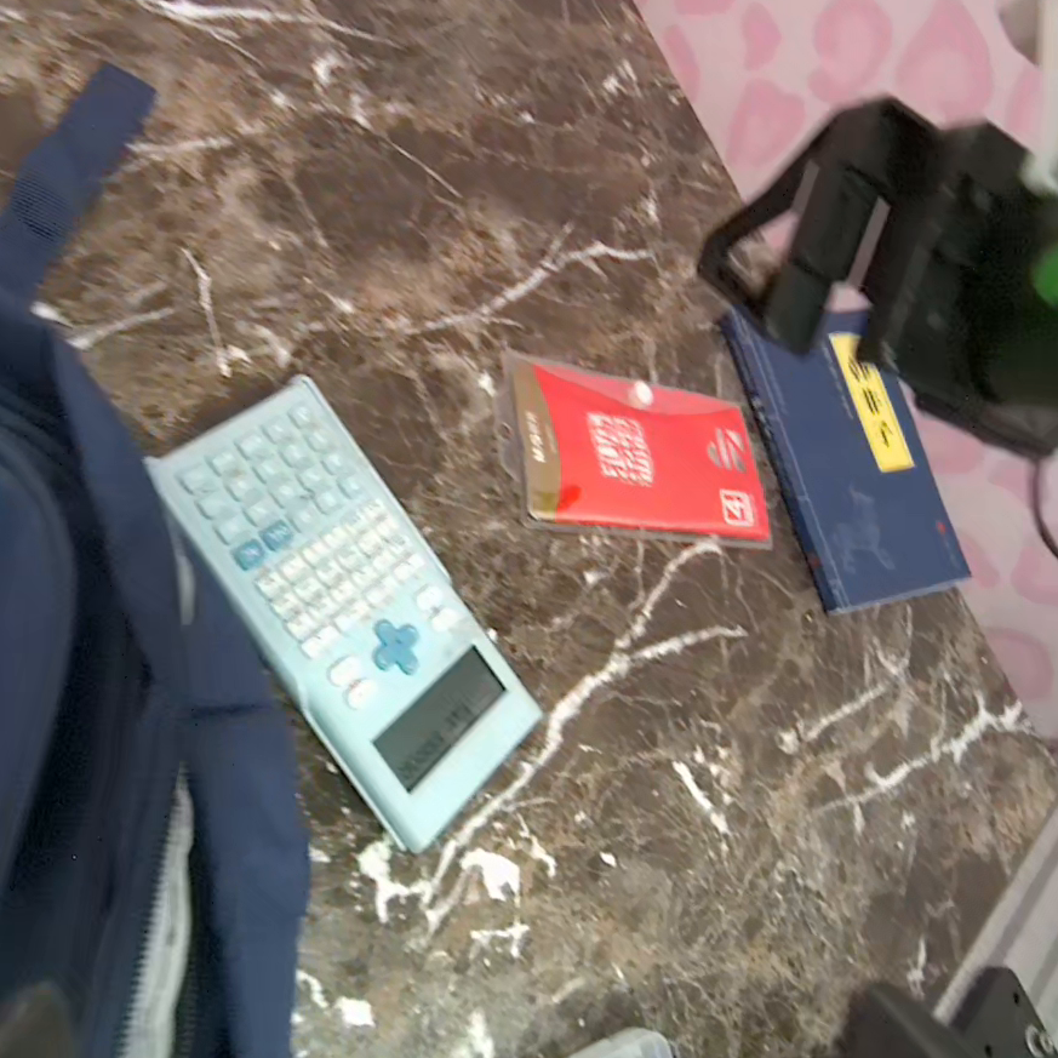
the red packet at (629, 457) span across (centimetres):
8
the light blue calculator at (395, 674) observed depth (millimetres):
308
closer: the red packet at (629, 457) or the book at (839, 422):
red packet
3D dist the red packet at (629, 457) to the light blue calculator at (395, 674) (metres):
0.18
